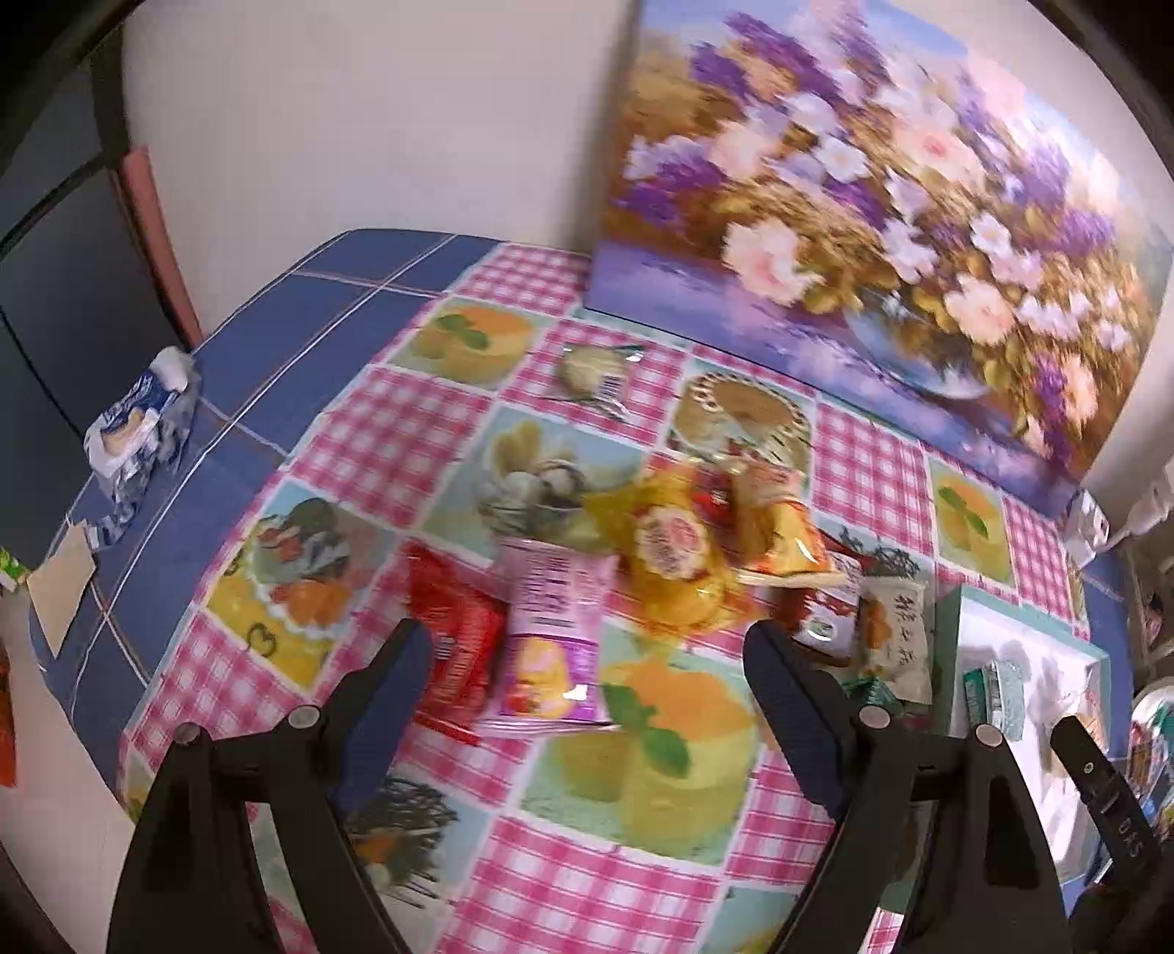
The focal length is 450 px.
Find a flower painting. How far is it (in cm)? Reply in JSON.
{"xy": [829, 177], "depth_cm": 25.0}
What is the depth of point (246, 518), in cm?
26.5
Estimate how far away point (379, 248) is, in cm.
48.7
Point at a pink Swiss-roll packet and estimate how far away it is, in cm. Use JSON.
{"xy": [556, 588], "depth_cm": 21.9}
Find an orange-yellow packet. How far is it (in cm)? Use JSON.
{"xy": [687, 591], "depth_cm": 22.0}
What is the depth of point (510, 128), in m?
0.376
